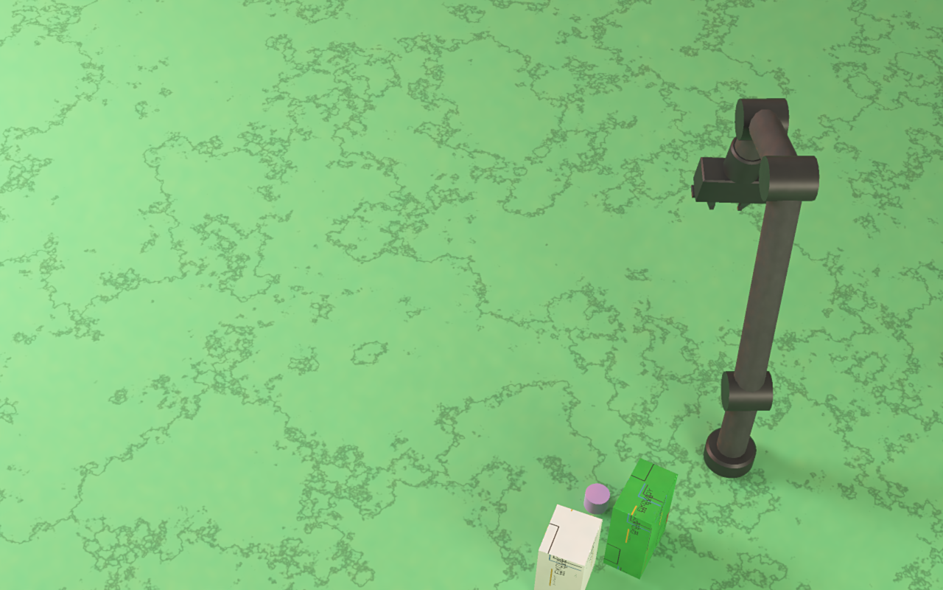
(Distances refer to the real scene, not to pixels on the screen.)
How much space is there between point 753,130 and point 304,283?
846 millimetres

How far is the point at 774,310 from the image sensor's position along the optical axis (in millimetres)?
2068

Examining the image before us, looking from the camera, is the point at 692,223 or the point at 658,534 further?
the point at 692,223

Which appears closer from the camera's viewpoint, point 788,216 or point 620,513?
point 788,216

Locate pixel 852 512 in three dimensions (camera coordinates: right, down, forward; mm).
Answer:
(579, 331, 2272)

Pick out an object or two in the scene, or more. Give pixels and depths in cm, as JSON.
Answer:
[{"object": "cylinder", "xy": [597, 498], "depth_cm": 224.2}]

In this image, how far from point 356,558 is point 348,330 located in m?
0.433

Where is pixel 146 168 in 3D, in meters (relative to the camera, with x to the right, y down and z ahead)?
(-0.589, -0.229, 2.712)

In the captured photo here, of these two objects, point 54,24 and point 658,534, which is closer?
point 658,534

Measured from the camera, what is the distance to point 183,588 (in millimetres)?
2158

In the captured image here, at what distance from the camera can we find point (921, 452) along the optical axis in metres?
2.348

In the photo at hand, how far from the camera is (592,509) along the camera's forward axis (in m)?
2.249

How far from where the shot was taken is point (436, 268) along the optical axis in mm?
2573

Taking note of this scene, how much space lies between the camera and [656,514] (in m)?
2.083

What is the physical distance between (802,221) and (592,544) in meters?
0.865

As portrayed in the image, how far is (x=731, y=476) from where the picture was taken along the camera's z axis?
2299 mm

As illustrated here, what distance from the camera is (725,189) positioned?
88.52 inches

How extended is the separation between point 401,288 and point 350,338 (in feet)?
0.449
